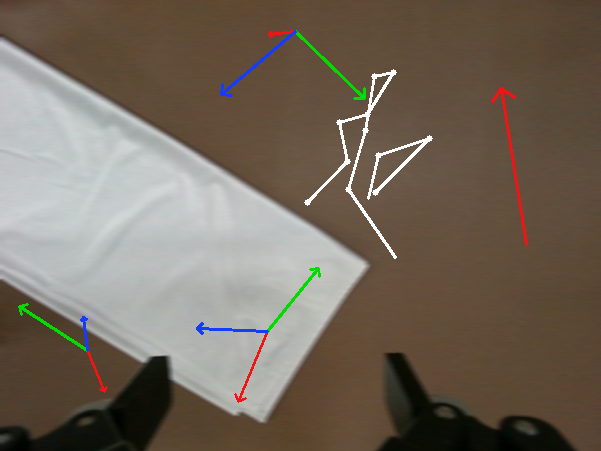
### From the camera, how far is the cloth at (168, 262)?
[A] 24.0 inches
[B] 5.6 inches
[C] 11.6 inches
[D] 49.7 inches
A

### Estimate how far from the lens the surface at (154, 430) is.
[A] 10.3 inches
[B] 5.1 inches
B

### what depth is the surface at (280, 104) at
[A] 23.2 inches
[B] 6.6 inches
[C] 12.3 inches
A

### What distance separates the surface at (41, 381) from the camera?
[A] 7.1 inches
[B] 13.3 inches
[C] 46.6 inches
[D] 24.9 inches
D

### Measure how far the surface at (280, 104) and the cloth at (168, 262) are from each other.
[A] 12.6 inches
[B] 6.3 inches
A

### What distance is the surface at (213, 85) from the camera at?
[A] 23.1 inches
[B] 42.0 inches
A

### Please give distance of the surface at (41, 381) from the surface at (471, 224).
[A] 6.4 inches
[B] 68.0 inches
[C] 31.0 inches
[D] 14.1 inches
C

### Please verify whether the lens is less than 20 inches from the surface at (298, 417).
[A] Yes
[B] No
B

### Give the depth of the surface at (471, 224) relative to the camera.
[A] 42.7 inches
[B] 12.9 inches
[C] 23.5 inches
C

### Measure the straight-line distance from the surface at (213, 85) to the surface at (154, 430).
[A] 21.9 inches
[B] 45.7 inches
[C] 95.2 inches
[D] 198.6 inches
A

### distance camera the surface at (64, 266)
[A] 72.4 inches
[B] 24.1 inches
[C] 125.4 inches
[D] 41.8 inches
B

